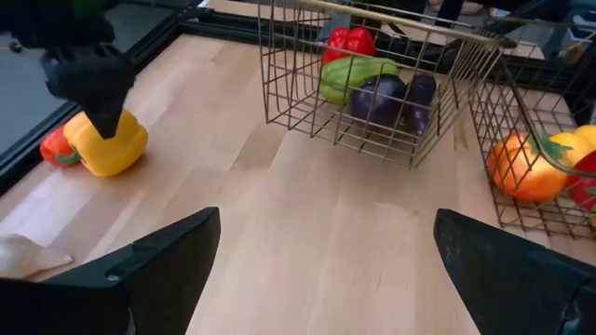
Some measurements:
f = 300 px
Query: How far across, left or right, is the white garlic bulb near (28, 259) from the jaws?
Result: Left: 260 mm
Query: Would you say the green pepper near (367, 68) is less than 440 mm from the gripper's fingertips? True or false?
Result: True
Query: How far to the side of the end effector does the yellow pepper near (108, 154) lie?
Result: Left: 231 mm
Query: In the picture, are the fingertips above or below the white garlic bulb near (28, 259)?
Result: Above
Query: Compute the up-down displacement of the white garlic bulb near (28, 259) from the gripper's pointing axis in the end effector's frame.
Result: Down: 114 mm
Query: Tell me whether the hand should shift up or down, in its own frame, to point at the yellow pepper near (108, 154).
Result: Down
